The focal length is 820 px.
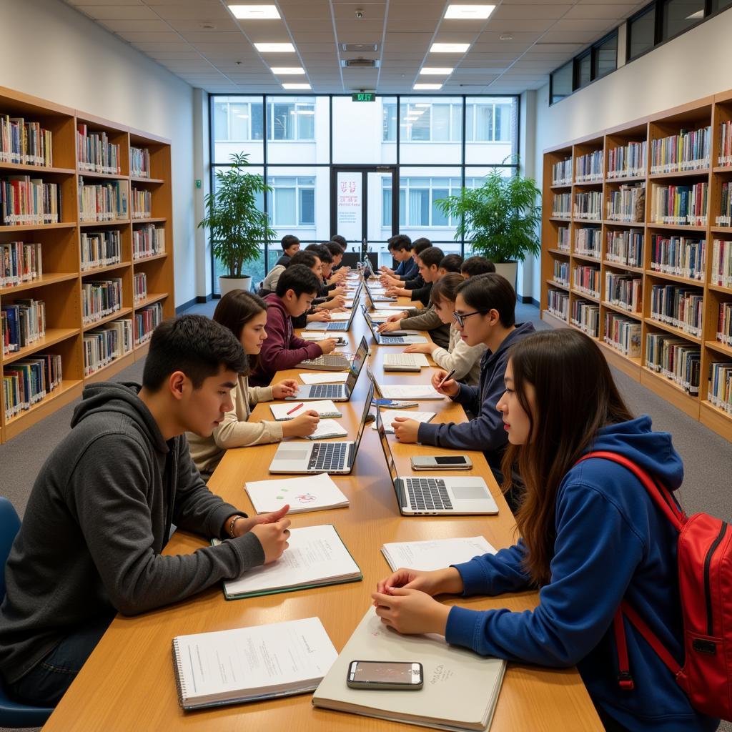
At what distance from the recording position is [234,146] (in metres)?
12.5

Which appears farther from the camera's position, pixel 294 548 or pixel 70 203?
pixel 70 203

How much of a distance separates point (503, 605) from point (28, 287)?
14.8ft

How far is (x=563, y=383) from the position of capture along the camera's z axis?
55.9 inches

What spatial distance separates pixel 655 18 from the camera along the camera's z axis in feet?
22.9

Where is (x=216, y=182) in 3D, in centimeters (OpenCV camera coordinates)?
(-232, -284, 1264)

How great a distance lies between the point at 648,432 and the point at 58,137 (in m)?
5.61

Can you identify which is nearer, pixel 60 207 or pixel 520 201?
pixel 60 207

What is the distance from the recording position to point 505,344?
2871 mm

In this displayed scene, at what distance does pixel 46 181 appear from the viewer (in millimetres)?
5926

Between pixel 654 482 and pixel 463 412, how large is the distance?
5.98 ft

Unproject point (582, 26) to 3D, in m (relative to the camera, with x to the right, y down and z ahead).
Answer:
(2.07, -3.25, 7.84)

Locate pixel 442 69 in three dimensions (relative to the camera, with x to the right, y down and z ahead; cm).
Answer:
(95, -367, 1012)

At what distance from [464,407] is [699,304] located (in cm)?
286

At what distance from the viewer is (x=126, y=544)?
1.50 meters

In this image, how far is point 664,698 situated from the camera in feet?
4.25

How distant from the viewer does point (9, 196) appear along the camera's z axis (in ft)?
16.5

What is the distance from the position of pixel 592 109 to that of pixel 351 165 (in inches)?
181

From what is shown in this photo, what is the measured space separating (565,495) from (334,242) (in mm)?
9076

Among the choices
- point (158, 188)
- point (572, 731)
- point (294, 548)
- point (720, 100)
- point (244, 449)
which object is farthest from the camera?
point (158, 188)

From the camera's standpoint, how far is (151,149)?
890 centimetres

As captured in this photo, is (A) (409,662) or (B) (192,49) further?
(B) (192,49)

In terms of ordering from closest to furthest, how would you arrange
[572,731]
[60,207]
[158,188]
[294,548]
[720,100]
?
[572,731]
[294,548]
[720,100]
[60,207]
[158,188]
